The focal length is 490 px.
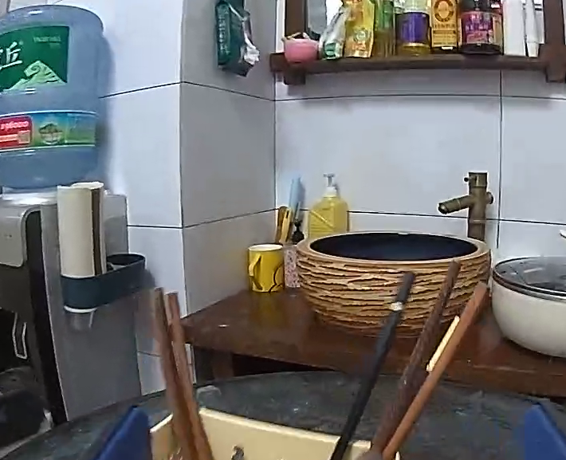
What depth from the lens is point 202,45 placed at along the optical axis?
1.014m

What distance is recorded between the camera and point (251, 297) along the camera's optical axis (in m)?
1.145

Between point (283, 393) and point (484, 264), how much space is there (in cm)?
44.5

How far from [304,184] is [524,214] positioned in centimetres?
57.4

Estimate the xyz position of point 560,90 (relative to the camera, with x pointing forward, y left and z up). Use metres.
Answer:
(0.988, -0.639, 0.341)

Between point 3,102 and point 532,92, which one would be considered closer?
point 3,102

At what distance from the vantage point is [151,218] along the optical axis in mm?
1039

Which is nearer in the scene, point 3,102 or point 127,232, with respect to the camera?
point 3,102

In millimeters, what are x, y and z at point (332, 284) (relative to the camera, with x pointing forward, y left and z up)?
(843, -86, -93)

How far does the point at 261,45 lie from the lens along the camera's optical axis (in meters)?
1.229

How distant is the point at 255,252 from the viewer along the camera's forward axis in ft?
3.897

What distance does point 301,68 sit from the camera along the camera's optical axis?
1.192 m

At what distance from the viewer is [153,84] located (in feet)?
3.263

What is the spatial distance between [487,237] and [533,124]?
0.298 meters

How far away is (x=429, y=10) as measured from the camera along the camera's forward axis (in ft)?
3.378

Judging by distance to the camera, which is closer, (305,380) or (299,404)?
(299,404)

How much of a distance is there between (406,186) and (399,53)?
0.328 m

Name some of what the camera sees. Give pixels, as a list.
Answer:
- black-handled utensil [366,390]
